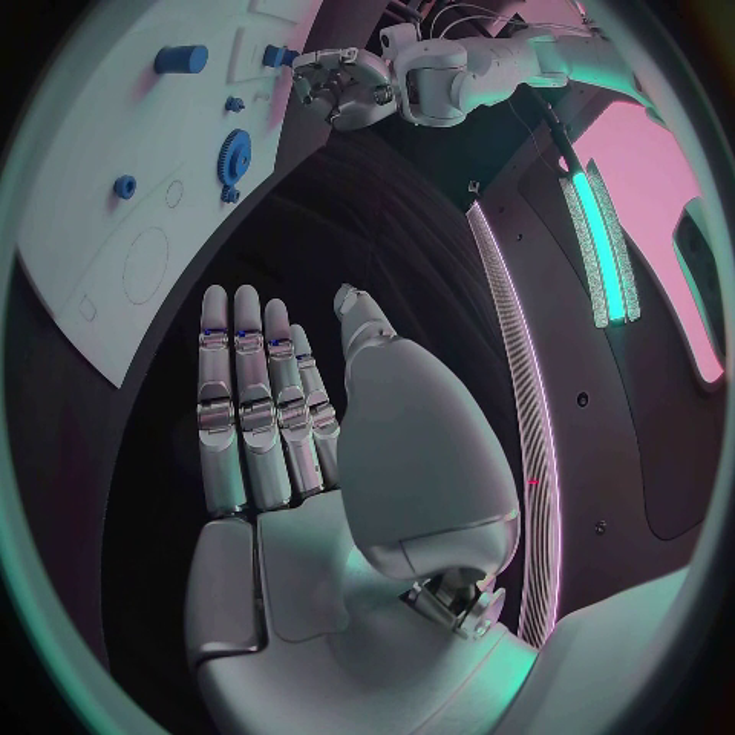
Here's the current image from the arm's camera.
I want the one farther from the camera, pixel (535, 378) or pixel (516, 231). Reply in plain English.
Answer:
Given pixel (535, 378) and pixel (516, 231), the farther one from the lens is pixel (516, 231).
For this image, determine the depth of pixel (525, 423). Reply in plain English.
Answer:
Along the camera's viewing axis, pixel (525, 423) is 109.1 cm out.
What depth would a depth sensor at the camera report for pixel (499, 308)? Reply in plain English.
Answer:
The camera sees pixel (499, 308) at a depth of 154.9 cm.
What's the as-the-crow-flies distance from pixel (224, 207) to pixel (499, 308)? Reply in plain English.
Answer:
The distance of pixel (224, 207) from pixel (499, 308) is about 195.2 cm.
